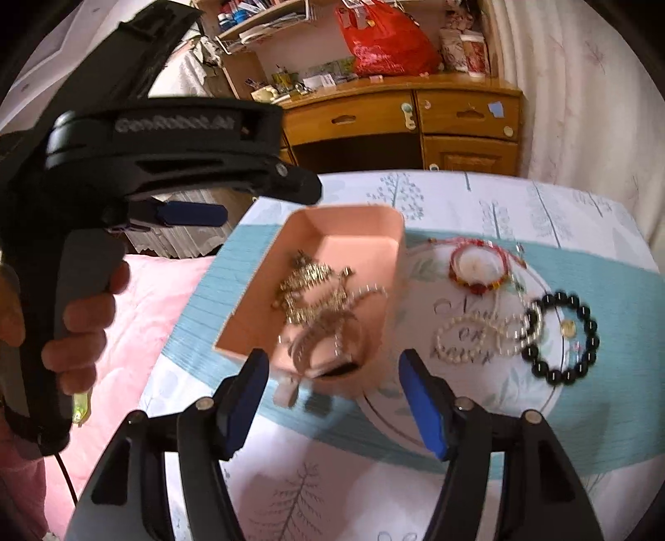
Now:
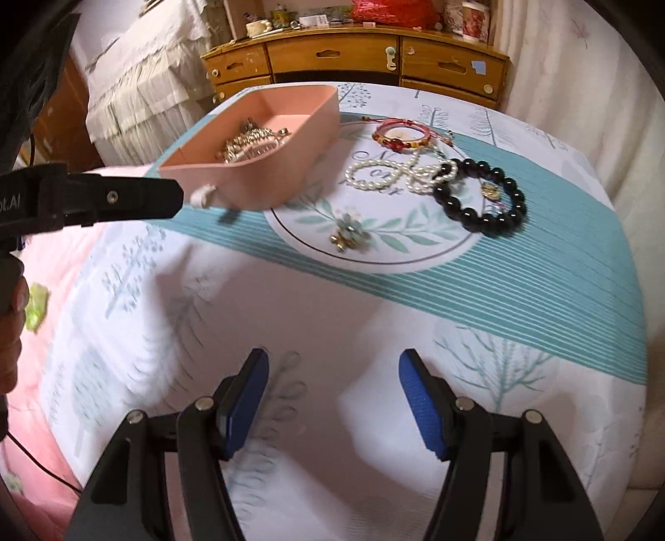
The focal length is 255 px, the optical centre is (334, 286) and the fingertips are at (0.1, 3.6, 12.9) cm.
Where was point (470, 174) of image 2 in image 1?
[549, 309]
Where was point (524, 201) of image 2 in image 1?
[596, 330]
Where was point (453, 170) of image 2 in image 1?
[539, 322]
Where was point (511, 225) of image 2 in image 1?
[586, 367]
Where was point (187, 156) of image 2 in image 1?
[243, 320]
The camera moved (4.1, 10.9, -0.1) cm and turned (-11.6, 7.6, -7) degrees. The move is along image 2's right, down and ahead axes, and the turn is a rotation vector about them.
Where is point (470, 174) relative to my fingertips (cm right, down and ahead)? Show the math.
Same point in image 1: (549, 309)
Lens distortion: too large to triangulate
Estimated depth: about 19.4 cm
Right of the camera: about 12.6 cm
Down from the camera: about -10.3 cm
From the fingertips = (right, down, depth) - fingertips = (12.6, -10.3, 19.4) - (0.1, 3.6, 12.9) = (12.5, -13.9, 6.5) cm
If I closed now, would that point be between the fingertips? no
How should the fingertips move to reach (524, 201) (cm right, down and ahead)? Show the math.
Same point in image 1: (596, 330)
Lens distortion: too large to triangulate
Estimated depth: about 16.7 cm
Right of the camera: about 16.6 cm
Down from the camera: about -7.4 cm
From the fingertips = (right, down, depth) - fingertips = (16.6, -7.4, 16.7) - (0.1, 3.6, 12.9) = (16.5, -11.0, 3.8) cm
If I closed now, would that point be between the fingertips? no
